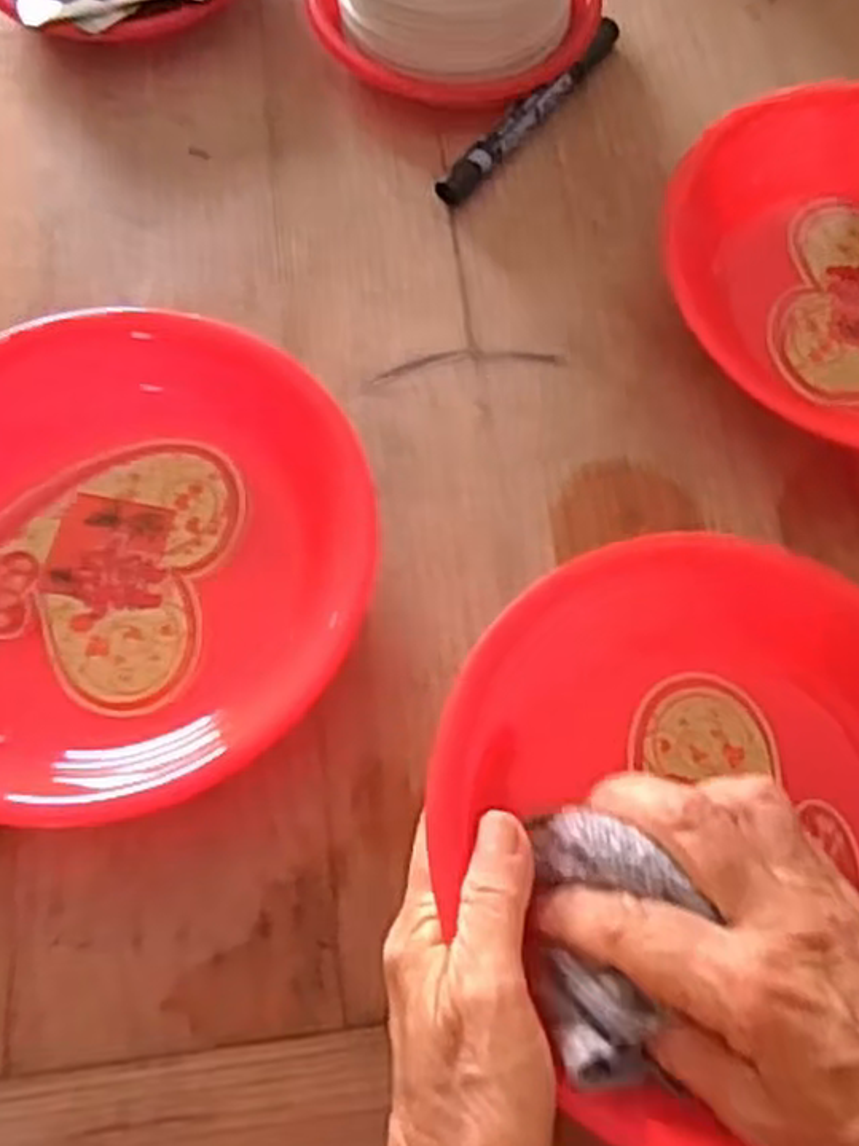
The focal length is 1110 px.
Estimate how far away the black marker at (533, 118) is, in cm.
53.9
